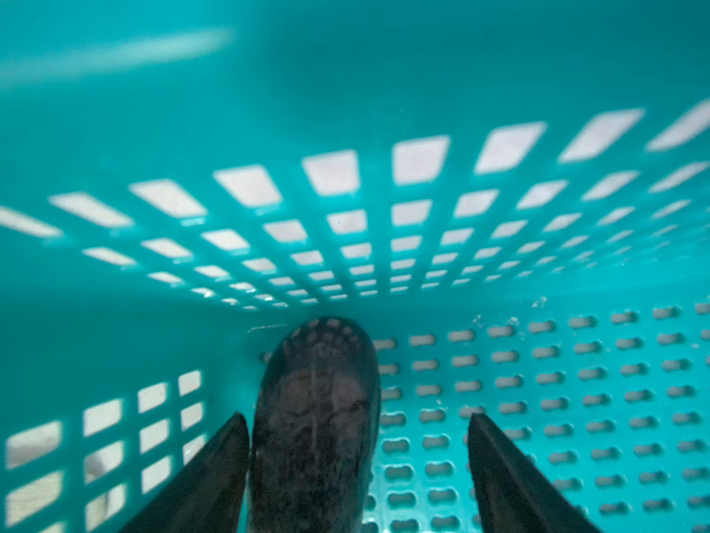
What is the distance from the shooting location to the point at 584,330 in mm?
112

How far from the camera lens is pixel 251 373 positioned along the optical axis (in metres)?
0.121

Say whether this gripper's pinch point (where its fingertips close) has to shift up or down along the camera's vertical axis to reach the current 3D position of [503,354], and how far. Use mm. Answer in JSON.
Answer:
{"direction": "up", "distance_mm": 18}

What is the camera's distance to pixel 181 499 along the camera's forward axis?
0.064 metres

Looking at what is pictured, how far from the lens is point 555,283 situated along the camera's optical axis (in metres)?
0.114

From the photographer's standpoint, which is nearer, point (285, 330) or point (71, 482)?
point (71, 482)

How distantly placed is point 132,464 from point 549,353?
0.469 ft

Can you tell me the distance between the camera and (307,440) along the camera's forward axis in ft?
0.251

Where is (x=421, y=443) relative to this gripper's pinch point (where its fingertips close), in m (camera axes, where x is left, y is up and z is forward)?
(-0.024, -0.014, 0.021)

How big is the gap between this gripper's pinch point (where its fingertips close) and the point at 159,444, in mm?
62

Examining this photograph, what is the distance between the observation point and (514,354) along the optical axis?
0.116 meters

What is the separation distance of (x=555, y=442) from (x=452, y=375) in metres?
0.043

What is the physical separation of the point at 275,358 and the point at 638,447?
0.136 meters

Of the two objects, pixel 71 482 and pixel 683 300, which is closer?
pixel 71 482

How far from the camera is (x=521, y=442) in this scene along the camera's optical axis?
0.112 metres

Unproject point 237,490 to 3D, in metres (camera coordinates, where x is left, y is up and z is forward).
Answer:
(0.033, -0.058, 0.085)

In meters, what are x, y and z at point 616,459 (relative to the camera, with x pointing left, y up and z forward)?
(-0.097, -0.066, 0.109)

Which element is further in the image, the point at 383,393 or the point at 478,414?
the point at 383,393

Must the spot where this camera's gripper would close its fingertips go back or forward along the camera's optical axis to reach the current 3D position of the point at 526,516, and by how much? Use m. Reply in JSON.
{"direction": "back", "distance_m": 0.033}

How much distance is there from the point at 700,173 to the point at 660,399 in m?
0.102

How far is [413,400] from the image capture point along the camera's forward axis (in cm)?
11.6

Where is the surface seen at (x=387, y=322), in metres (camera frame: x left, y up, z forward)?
(-0.013, -0.021, 0.119)

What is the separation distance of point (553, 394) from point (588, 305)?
3.4 centimetres

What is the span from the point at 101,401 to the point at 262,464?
0.045 meters

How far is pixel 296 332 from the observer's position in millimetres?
94
